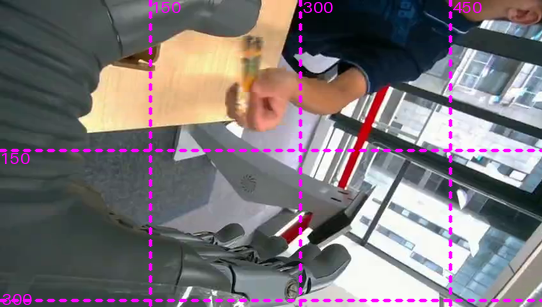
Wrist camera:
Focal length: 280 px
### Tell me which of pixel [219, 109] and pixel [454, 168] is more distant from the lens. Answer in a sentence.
Measured from the camera, the farther of pixel [219, 109] and pixel [454, 168] is pixel [454, 168].

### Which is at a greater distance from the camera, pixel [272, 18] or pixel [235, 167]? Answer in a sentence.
Out of pixel [272, 18] and pixel [235, 167], the one further from the camera is pixel [235, 167].

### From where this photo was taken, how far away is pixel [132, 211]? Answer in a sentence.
The distance from the camera to pixel [132, 211] is 152 cm.

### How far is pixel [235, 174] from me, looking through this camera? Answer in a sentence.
Pixel [235, 174] appears at a camera distance of 134 cm.

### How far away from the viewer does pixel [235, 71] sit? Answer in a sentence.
The estimated depth of pixel [235, 71] from the camera is 50 cm.

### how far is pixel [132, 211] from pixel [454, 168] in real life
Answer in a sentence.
Between pixel [454, 168] and pixel [132, 211], the distance is 226 cm.

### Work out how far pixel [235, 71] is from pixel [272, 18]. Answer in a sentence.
The direct distance between pixel [235, 71] and pixel [272, 18] works out to 12 cm.

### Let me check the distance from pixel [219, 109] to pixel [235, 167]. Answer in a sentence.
The actual distance between pixel [219, 109] and pixel [235, 167] is close to 82 cm.

